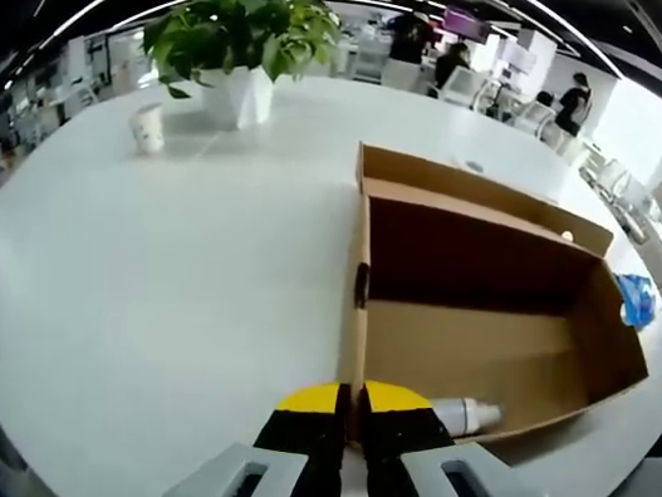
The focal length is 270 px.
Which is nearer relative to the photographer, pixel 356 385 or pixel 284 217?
pixel 356 385

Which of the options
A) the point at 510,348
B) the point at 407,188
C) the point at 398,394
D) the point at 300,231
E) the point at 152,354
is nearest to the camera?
the point at 398,394

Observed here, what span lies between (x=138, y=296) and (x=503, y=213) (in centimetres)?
45.4

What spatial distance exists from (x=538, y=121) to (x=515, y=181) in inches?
117.62

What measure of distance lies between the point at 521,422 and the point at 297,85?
3.014ft

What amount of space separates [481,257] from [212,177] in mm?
341

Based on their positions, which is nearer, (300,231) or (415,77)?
(300,231)

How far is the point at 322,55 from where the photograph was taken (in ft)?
1.357

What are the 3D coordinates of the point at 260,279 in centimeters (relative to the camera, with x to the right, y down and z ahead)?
(-6.4, 2.7, 23.5)

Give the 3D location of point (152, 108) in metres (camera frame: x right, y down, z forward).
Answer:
(-0.328, -0.257, 0.353)

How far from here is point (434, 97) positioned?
2.271 m

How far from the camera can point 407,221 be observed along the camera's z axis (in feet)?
0.606

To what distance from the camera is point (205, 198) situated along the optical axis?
30.6 cm

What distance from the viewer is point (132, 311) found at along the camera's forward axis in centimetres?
19.4

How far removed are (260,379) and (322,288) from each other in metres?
0.097

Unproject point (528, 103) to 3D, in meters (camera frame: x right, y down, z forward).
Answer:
(2.196, -1.741, 2.090)

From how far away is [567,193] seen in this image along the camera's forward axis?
502 millimetres

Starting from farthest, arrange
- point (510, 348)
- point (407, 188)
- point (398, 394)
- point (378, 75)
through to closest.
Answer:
point (378, 75), point (407, 188), point (510, 348), point (398, 394)

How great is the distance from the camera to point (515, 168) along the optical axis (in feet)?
1.672

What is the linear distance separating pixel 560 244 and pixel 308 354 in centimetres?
24.7

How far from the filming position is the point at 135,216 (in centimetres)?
27.8

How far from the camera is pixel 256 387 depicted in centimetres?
17.0
